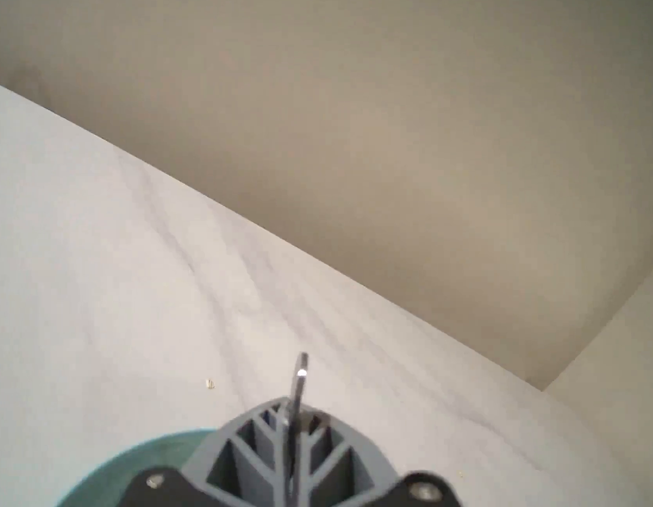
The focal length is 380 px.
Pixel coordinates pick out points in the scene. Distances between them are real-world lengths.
Prompt: need distance pixel (436, 91) to pixel (572, 279)
Round it. Tell me briefly.
Response: Estimated: 70 centimeters.

Prompt: Work out how much farther pixel (436, 91) lies from the camera than pixel (51, 246) does. Round it. Tell me briefly.
Response: About 54 centimeters.

Prompt: Of the two, pixel (382, 188) and pixel (572, 279), which one is farther back? Tell me briefly.
Response: Pixel (572, 279) lies farther out.

Prompt: Please tell me the depth of pixel (486, 201) as seen from the camera. Round it. Tell me briefly.
Response: Looks like 98 centimeters.

Prompt: What depth does the camera see pixel (590, 270) at? Round it. Tell me briefly.
Response: Looks like 110 centimeters.

